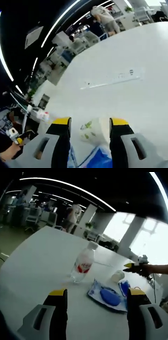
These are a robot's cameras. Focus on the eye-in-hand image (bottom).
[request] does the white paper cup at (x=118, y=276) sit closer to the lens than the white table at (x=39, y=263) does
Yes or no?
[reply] No
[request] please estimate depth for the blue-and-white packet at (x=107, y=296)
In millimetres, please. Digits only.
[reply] 272
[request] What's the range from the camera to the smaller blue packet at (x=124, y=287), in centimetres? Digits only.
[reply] 37.5
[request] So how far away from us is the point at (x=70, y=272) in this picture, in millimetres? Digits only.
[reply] 340
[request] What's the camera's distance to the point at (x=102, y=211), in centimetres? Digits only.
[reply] 517.8
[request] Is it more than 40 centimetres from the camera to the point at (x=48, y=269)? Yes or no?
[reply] No
